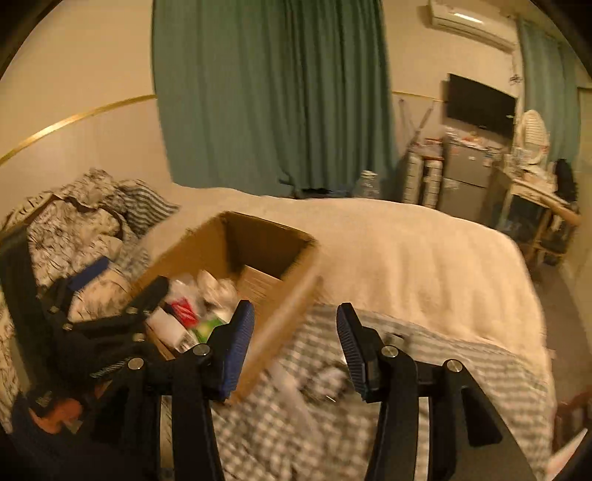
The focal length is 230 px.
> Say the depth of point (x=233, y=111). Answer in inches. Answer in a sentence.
The distance from the camera to point (x=233, y=111) is 49 inches.
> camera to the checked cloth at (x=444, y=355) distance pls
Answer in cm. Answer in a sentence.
The checked cloth at (x=444, y=355) sits 26 centimetres from the camera.
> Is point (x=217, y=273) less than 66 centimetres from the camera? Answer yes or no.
Yes.
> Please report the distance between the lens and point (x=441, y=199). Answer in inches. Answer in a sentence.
The z-distance from the camera to point (x=441, y=199) is 60 inches.
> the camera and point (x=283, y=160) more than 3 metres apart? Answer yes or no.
No.
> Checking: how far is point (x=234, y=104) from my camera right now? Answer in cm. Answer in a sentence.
The z-distance from the camera to point (x=234, y=104) is 123 centimetres.
